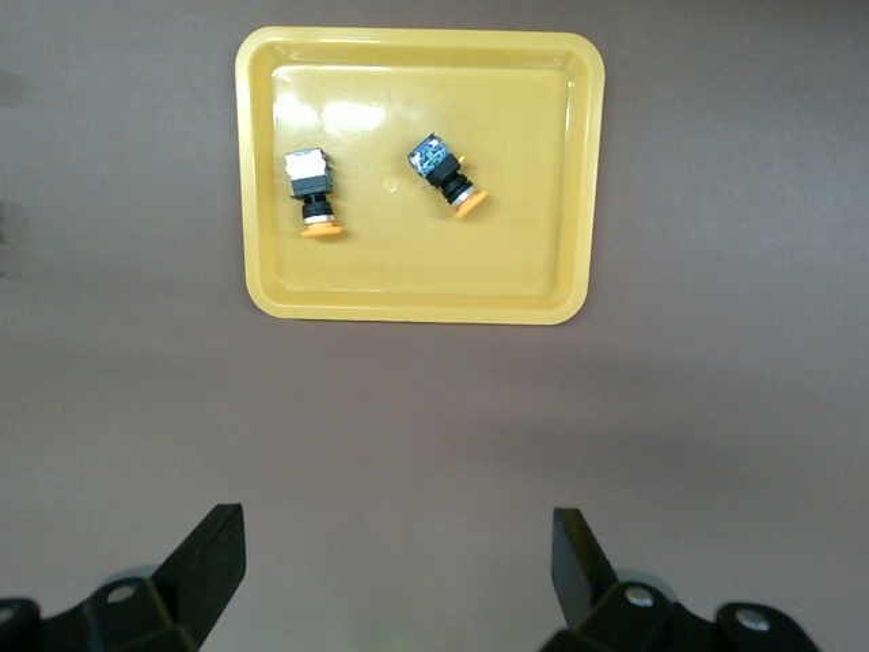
Distance the end effector must still advance to draw level with the yellow tray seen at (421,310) in millimeters? Tell me briefly.

The yellow tray is 373 mm ahead.

Up or down, and how much, to bring the fingers in line with the yellow tray in the wrist camera picture in millimeters? Tell me briefly.

Approximately 35 mm up.

